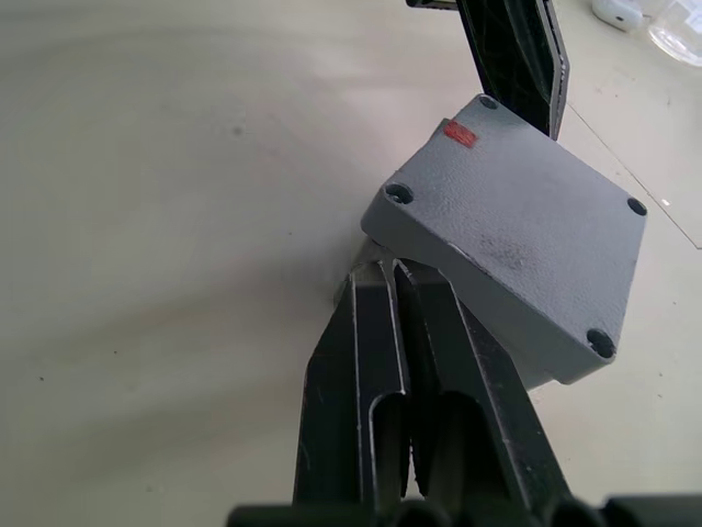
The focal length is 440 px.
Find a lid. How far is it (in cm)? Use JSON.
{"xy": [516, 243], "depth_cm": 11.2}
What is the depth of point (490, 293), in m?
0.105
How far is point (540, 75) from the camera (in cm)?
14.7
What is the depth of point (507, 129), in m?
0.141
